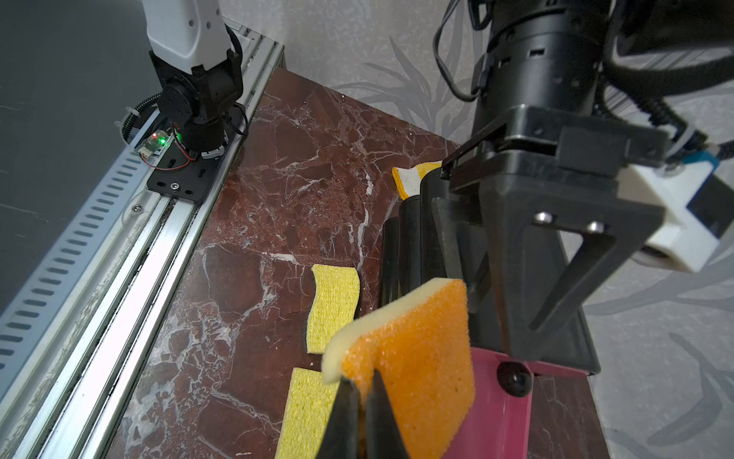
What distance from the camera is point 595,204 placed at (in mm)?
101

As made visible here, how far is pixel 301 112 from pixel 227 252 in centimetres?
30.2

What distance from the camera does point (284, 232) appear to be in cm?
39.8

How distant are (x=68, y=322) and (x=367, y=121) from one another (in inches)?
21.43

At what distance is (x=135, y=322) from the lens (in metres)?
0.290

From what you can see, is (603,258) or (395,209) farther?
(395,209)

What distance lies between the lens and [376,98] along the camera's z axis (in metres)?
0.655

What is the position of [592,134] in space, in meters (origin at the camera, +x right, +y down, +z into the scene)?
(0.093, -0.036, 0.102)

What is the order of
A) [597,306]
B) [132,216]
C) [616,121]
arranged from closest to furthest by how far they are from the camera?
[616,121] < [132,216] < [597,306]

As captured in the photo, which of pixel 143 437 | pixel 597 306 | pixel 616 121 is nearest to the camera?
pixel 616 121

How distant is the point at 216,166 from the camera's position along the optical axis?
15.41 inches

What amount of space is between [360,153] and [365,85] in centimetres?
21.4

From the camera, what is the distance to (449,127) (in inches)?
27.40

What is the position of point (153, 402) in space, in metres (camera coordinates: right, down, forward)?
(-0.214, 0.167, 0.269)

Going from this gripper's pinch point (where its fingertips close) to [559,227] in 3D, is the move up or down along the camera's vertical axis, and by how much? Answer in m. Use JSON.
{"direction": "up", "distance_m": 0.052}

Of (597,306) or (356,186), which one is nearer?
(356,186)

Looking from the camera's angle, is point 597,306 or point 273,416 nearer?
point 273,416

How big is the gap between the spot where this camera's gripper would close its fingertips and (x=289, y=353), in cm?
27.1

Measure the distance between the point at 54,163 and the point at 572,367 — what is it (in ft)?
2.068

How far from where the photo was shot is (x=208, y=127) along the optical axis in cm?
34.6

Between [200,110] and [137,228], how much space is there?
0.532 feet

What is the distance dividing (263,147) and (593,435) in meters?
0.731

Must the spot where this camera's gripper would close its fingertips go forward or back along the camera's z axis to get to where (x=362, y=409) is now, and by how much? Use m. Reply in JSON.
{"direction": "back", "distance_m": 0.019}

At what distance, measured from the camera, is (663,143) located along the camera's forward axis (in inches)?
4.04

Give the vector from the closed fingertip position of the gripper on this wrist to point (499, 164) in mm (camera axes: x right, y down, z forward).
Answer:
(57, -76, 10)

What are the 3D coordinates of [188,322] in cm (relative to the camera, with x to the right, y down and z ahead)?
(-20.3, 10.1, 30.8)

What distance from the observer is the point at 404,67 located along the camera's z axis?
589 mm
